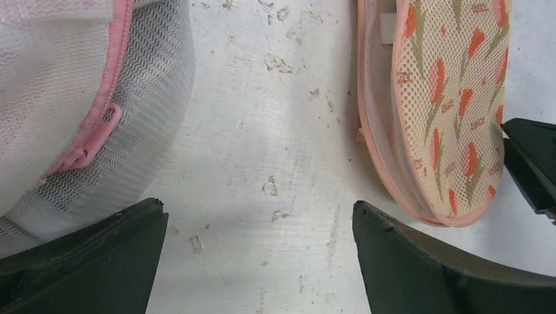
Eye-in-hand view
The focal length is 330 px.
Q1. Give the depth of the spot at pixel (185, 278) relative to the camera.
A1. 7.5in.

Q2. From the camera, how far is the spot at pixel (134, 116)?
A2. 4.1in.

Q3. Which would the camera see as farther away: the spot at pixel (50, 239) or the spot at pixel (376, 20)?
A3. The spot at pixel (376, 20).

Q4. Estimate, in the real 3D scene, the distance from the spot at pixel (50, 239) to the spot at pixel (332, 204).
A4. 7.4in.

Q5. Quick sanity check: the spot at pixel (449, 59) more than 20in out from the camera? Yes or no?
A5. No.

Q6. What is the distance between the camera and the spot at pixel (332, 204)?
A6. 9.8in.

